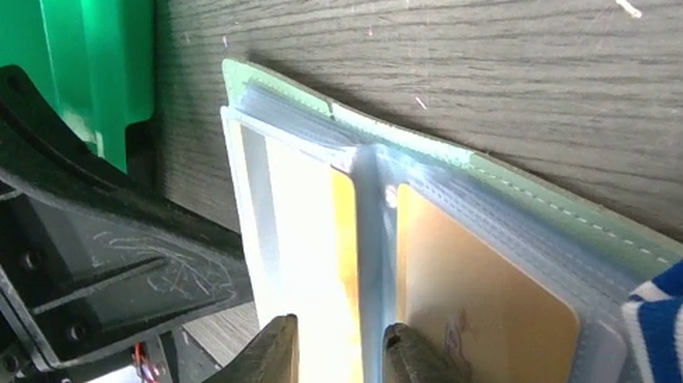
Compared with the jaws, the tan-gold credit card at x=500, y=326 is off to the right.
The range from the camera to the tan-gold credit card at x=500, y=326 is 11.4 cm.
